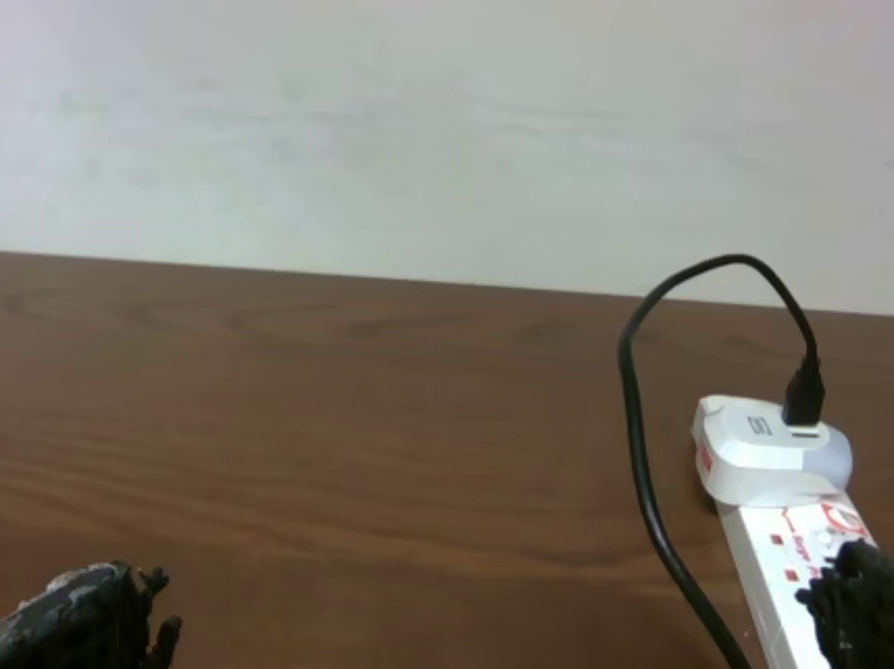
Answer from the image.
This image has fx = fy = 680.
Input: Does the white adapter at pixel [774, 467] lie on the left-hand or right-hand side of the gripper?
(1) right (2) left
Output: 1
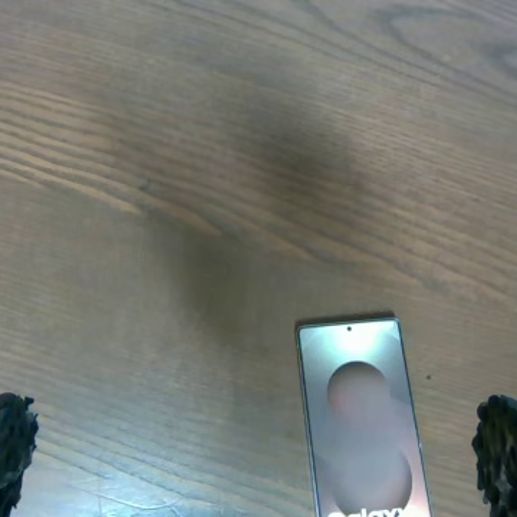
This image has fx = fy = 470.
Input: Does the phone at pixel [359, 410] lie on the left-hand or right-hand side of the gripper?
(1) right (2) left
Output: 1
